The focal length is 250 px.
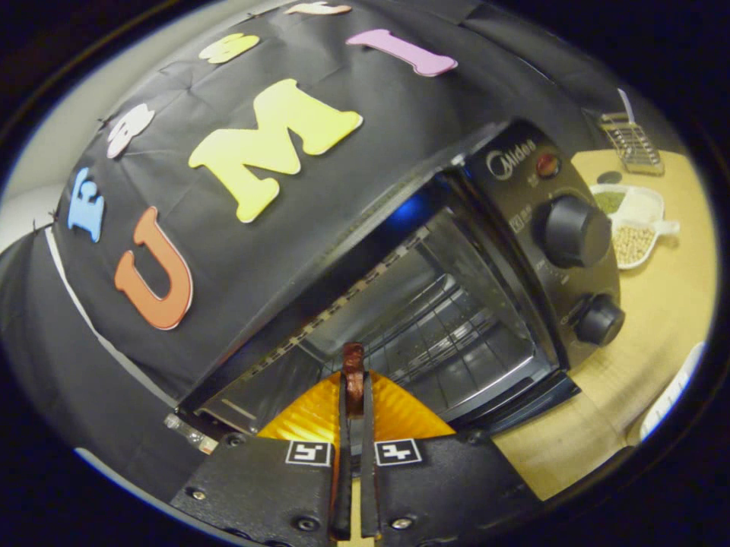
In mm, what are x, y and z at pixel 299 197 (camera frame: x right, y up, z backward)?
(-128, 174, -449)

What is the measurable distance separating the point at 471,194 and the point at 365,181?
39.9 centimetres

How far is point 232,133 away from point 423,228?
59.8cm

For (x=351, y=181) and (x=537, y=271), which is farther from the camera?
(x=351, y=181)

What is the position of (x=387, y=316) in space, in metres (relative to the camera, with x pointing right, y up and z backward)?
(0.031, -0.068, -0.331)

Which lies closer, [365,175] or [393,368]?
[393,368]

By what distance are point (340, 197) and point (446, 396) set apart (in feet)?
1.354

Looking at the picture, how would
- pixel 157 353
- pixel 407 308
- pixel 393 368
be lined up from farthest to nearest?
1. pixel 157 353
2. pixel 407 308
3. pixel 393 368

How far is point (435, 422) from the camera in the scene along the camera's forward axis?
8.1cm

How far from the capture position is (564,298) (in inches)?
3.53

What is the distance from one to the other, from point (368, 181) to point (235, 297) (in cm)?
39.2

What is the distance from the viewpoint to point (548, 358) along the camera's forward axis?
0.409ft

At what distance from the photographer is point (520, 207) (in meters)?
0.079

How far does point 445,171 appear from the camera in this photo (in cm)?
8.0

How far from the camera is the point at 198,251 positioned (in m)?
0.464

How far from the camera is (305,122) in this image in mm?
419

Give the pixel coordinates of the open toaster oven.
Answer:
(441, 303)

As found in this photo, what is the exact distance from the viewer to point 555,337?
0.106 metres
